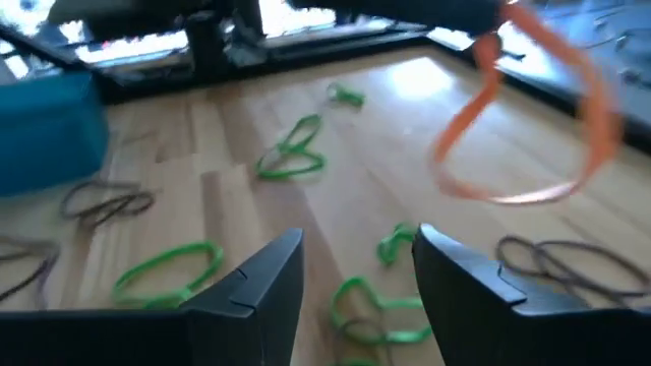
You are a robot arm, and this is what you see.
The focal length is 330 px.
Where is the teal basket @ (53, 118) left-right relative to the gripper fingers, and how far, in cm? left by 25.9 centimeters
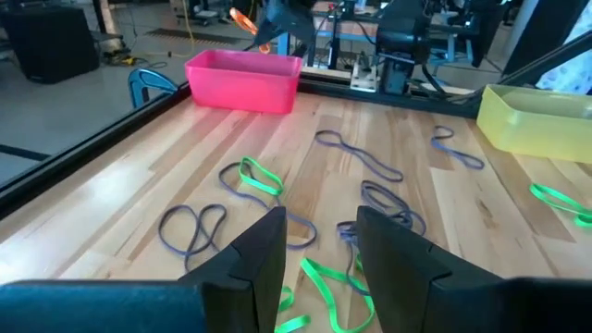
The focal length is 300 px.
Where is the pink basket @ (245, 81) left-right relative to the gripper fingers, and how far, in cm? left by 9.4 centimeters
